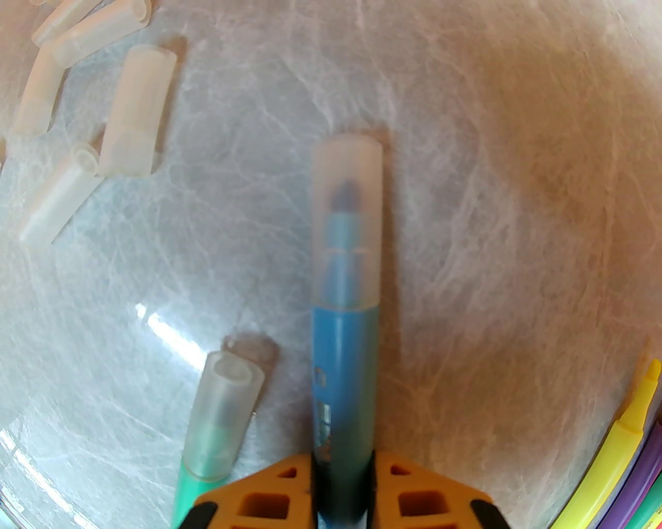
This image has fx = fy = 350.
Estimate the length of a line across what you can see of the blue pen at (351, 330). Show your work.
Real span ≈ 1.5 cm
Opposite edges: (312, 330), (377, 331)
Span in the image = sqrt((377 - 312)^2 + (331 - 330)^2) = 65 px
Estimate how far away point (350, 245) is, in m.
0.072
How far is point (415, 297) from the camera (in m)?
0.085
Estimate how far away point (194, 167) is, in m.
0.081
